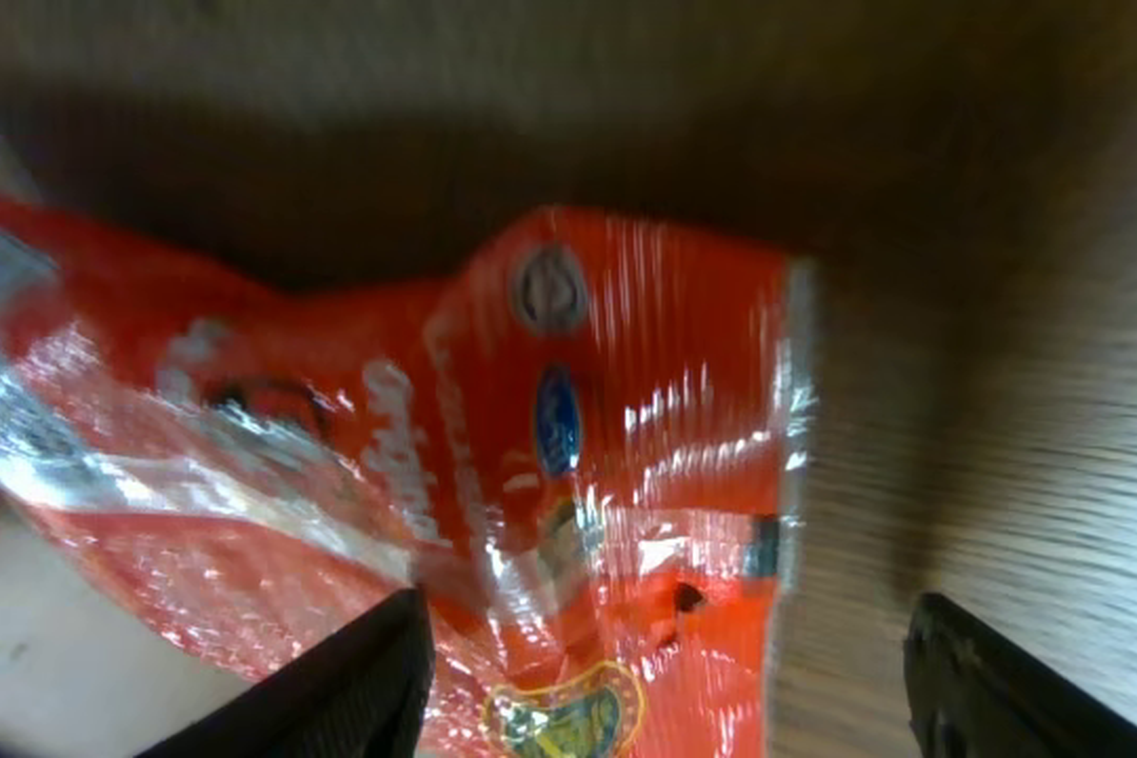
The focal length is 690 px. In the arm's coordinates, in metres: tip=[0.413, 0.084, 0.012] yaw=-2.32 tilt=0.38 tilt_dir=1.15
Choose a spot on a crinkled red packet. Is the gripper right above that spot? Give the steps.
Crinkled red packet: pixel (506, 434)
Going straight down, the gripper lands at: (666, 622)
Gap right in the picture ~ -0.017 m
Gap up in the picture ~ 0.033 m
Picture right, in the arm's axes = (cos(yaw), sin(yaw)) = (cos(-2.32), sin(-2.32)) = (-0.681, -0.732)
Picture up, in the arm's axes = (-sin(yaw), cos(yaw)) = (0.732, -0.681)
Move = gap right * picture right + gap up * picture up = -0.017 * (-0.681, -0.732) + 0.033 * (0.732, -0.681) = (0.036, -0.010) m
Goal = tip + move = (0.413, 0.084) + (0.036, -0.010) = (0.449, 0.074) m
Length of the move = sqrt(0.036**2 + (-0.010)**2) = 0.037 m
Lined up (within 0.02 m)? 0.037 >= 0.02, so no
